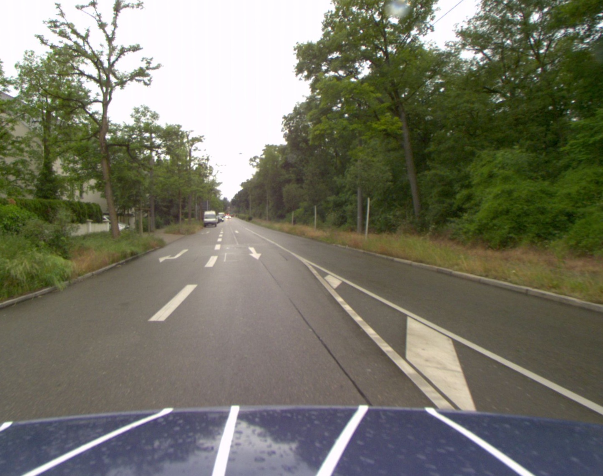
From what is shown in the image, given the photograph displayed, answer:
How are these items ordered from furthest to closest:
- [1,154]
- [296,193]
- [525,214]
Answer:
1. [296,193]
2. [1,154]
3. [525,214]

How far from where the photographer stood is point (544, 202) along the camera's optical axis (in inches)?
669

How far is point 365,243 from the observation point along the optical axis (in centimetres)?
1738

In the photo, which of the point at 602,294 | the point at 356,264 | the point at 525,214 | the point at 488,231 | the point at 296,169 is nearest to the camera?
the point at 602,294

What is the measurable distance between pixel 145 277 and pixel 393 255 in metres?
8.92

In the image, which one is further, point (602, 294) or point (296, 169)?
point (296, 169)

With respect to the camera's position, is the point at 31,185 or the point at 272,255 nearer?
the point at 272,255

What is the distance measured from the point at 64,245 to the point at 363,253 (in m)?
11.7

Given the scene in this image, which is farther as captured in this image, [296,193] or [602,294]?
[296,193]

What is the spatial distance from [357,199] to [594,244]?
2299cm

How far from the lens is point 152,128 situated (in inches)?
654

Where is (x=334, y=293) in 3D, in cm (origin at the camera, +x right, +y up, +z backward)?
(60, -115, -832)

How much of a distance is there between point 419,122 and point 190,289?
31.6m

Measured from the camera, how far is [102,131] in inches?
590

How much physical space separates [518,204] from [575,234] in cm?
217

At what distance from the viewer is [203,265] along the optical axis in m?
12.5

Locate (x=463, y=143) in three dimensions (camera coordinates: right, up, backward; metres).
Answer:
(9.06, 5.54, -23.78)

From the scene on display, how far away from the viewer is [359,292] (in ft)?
27.8

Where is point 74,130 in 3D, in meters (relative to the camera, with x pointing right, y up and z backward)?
(-15.39, 7.24, -23.03)

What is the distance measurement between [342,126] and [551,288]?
693 inches

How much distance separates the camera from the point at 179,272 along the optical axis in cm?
1090

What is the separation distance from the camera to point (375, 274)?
36.7ft

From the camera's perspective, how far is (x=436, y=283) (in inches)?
405
